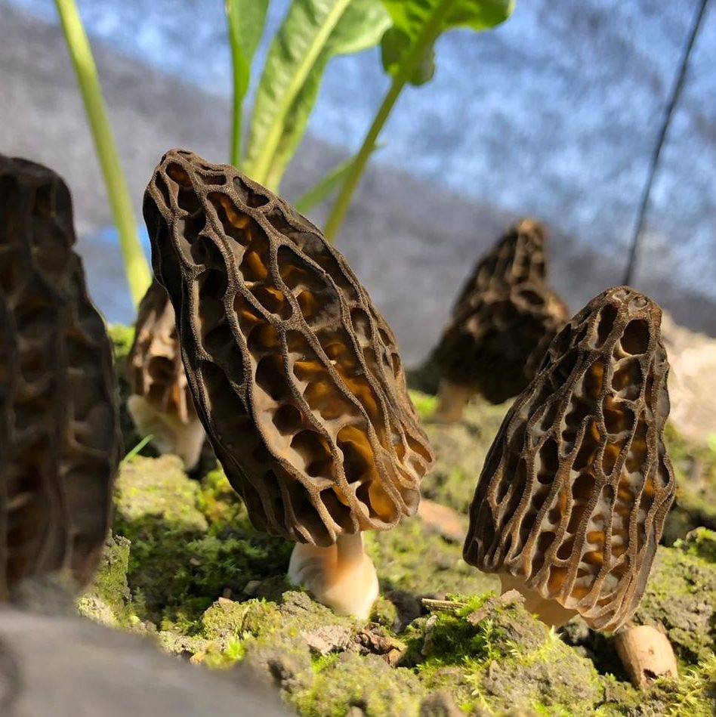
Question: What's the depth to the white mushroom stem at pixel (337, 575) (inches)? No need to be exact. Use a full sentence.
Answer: The distance between the lens and the white mushroom stem at pixel (337, 575) is 8 in.

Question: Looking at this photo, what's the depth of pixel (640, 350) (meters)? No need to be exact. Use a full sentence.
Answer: The estimated depth of pixel (640, 350) from the camera is 0.21 m.

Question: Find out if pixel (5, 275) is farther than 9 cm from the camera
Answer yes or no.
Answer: Yes

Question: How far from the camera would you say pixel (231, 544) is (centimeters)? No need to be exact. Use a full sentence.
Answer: The distance from the camera to pixel (231, 544) is 23 cm.

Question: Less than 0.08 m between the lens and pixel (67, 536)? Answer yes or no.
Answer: No

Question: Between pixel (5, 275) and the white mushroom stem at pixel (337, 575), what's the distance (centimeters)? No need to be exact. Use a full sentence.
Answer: The 3D distance between pixel (5, 275) and the white mushroom stem at pixel (337, 575) comes to 9 cm.

